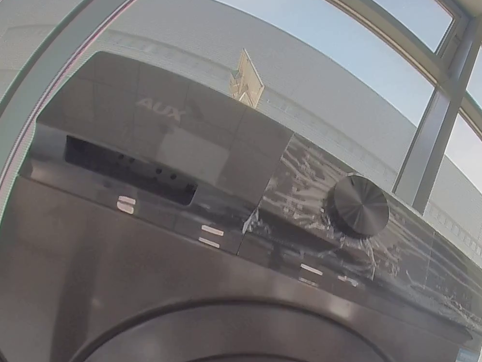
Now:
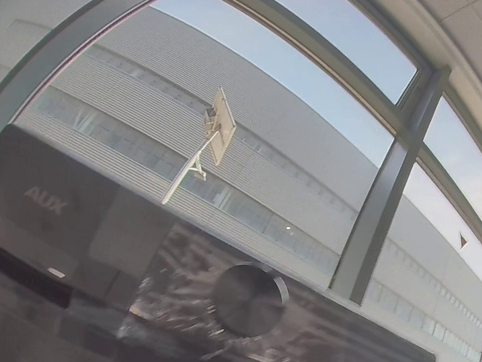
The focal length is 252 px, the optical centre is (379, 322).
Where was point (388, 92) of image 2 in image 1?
[425, 40]
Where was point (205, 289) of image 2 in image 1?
[321, 194]
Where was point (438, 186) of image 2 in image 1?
[480, 136]
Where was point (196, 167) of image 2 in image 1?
hidden
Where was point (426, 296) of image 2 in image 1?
[469, 248]
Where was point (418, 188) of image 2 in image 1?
[458, 143]
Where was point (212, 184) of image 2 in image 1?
hidden
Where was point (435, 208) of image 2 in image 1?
[477, 159]
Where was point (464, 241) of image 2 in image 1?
out of view
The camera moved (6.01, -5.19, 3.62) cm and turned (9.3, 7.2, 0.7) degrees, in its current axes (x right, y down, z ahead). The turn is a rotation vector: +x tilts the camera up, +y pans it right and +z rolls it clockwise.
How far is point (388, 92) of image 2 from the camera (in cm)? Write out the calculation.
Match in image 1: (425, 40)
Lens distortion: too large to triangulate
Depth ≈ 118.7 cm
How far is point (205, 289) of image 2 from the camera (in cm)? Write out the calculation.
Match in image 1: (321, 194)
Lens distortion: too large to triangulate
Depth ≈ 17.4 cm
